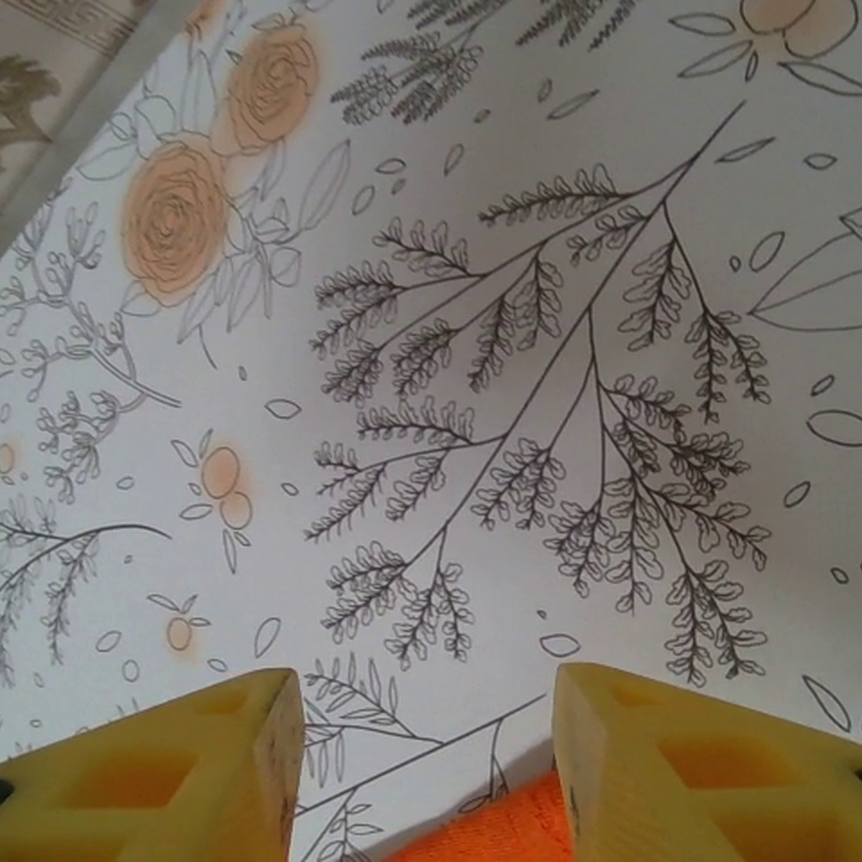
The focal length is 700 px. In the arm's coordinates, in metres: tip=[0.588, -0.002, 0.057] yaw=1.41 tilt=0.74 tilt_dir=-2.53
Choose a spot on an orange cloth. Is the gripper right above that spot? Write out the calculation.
Orange cloth: pixel (519, 826)
Going straight down, the gripper lands at: (536, 642)
Offset right in the picture ≈ -0.003 m
Offset up in the picture ≈ -0.032 m
Picture right, in the arm's axes = (cos(yaw), sin(yaw)) = (cos(1.41), sin(1.41)) = (0.160, 0.987)
Picture up, in the arm's axes = (-sin(yaw), cos(yaw)) = (-0.987, 0.160)
Move = offset right × picture right + offset up × picture up = -0.003 × (0.160, 0.987) + (-0.032) × (-0.987, 0.160) = (0.031, -0.008) m
Goal = tip + move = (0.588, -0.002) + (0.031, -0.008) = (0.619, -0.010) m
Length of the move = √(0.031² + (-0.008)²) = 0.032 m
Lined up (within 0.02 m)? 0.032 ≥ 0.02, so no
